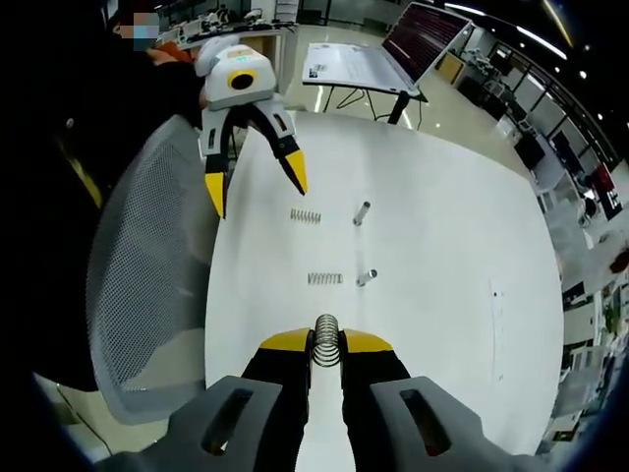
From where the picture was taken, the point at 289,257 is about 32.8 cm away.
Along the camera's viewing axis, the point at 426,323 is 31.2 cm out.
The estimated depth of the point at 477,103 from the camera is 282.4 cm.
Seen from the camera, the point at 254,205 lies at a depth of 35.6 cm.
